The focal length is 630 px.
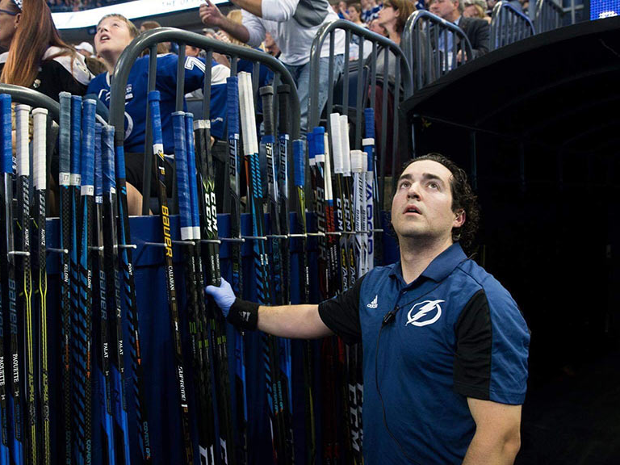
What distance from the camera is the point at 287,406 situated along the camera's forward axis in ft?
10.7

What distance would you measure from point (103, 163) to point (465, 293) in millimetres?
1443

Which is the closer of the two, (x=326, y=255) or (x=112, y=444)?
(x=112, y=444)

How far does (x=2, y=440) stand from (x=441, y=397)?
1.54 metres

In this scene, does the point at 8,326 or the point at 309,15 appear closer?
the point at 8,326

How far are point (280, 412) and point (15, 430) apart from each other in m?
1.44

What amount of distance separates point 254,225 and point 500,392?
1.45m

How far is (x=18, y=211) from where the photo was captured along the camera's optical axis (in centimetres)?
214

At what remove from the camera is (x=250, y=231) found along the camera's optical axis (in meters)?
3.23

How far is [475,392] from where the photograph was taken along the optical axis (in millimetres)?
2186

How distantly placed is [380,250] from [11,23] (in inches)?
122

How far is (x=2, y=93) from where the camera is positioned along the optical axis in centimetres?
224

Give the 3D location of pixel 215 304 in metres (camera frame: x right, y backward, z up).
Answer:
(-0.42, -2.79, -0.32)

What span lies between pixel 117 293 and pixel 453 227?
142 centimetres

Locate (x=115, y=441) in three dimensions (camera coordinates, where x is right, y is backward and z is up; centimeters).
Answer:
(-76, -242, -81)

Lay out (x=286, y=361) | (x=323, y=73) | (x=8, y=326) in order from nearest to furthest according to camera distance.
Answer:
(x=8, y=326) → (x=286, y=361) → (x=323, y=73)

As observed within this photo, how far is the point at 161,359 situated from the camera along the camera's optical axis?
9.14 feet

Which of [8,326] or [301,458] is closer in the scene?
[8,326]

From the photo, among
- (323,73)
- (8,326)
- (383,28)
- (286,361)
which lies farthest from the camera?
(383,28)

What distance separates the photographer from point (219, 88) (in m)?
3.82

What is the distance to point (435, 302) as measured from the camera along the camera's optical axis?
7.88 ft

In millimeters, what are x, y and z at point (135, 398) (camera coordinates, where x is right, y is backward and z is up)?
(-733, -2612, -696)

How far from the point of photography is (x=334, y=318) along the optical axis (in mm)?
2925
